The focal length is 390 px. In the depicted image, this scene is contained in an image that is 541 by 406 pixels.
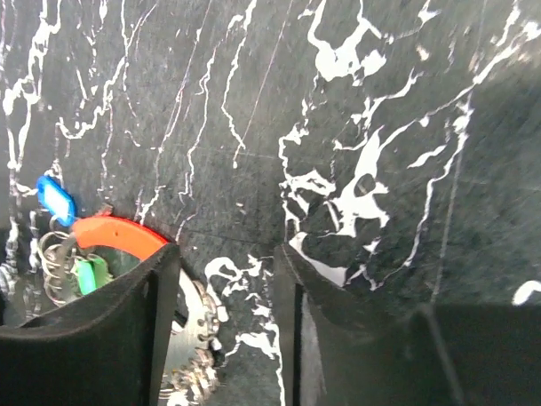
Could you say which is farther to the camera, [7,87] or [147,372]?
[7,87]

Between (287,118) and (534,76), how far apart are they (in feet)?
0.256

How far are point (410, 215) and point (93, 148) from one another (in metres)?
0.182

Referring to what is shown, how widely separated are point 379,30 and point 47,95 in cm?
21.3

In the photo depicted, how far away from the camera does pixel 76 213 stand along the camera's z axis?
0.248 m

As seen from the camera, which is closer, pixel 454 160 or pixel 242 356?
pixel 454 160

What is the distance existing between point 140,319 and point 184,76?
11.4cm

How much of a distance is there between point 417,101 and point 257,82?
0.062 m

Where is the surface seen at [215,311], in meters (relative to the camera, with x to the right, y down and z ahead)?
(-0.028, 0.055, 0.195)

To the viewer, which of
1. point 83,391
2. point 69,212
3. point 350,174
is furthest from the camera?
point 69,212

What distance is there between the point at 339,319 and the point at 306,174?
8.4cm

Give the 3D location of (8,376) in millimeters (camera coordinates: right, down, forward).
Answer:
(-34, 23, 47)

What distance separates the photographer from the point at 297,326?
0.390ft

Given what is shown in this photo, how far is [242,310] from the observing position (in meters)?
0.185

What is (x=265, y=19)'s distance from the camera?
0.487 ft

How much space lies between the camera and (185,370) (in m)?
0.218

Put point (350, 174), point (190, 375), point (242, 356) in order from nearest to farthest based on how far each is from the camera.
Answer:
1. point (350, 174)
2. point (242, 356)
3. point (190, 375)

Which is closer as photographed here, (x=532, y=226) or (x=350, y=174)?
(x=532, y=226)

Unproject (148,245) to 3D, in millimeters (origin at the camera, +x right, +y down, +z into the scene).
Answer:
(-66, 23, 205)

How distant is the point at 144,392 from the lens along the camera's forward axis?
10.9 centimetres

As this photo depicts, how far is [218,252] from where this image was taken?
0.186m

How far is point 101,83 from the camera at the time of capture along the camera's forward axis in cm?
20.8

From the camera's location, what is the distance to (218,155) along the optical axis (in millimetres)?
174
